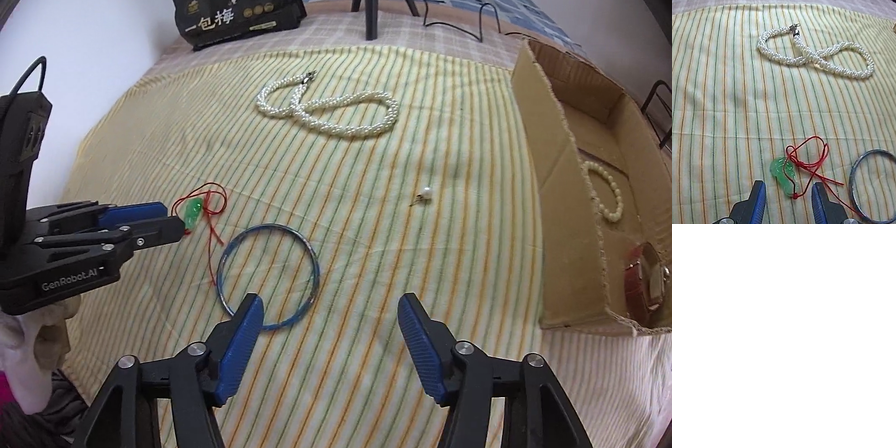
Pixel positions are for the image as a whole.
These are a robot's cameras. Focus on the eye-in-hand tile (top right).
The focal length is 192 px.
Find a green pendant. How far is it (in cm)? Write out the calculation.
Location: (782, 174)
Edge pixels: (775, 158), (796, 189)
Apparent size = √((796 − 775)² + (189 − 158)²) = 37 px
Actual size ≈ 2.8 cm
Distance from the camera = focal length × actual size / apparent size = 192 × 2.8 / 37 = 14.5 cm
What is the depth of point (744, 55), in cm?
18.1
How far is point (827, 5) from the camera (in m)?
0.265
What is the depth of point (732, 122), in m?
0.150
